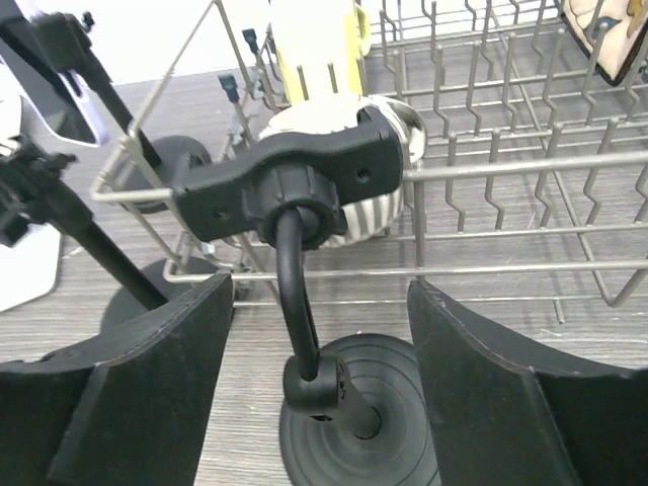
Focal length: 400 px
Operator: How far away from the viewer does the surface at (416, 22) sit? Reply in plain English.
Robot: 53.0 cm.
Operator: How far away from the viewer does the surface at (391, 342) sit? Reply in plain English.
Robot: 26.0 cm.
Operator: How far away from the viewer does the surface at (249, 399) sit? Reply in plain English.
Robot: 27.7 cm.
